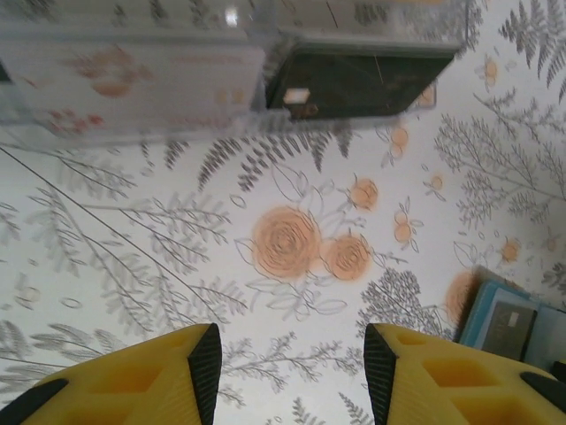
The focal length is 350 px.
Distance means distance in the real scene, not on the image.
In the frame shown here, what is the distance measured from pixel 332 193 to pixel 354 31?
0.096 m

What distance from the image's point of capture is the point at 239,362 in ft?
0.610

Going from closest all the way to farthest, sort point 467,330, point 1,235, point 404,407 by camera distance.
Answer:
point 404,407 < point 1,235 < point 467,330

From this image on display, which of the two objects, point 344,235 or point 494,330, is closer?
point 344,235

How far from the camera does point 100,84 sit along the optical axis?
121mm

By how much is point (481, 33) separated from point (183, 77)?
219mm

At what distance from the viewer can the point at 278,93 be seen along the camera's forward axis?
15.2 centimetres

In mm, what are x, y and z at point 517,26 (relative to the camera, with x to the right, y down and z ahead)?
(170, -137, 250)

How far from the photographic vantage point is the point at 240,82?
139 millimetres

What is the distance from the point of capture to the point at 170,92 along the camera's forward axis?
13.3 centimetres

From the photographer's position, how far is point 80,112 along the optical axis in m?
0.128

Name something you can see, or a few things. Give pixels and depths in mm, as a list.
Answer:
- pale shiny card (133,88): 126 mm
- holder (495,305): 241 mm
- dark green card (363,80): 158 mm

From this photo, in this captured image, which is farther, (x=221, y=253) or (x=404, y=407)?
(x=221, y=253)

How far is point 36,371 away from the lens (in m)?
0.152

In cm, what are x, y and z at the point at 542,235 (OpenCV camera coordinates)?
(20.5, 1.8, 27.3)

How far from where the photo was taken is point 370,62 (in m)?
0.148

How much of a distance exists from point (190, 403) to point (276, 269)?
0.402ft

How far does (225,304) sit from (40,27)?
137 mm
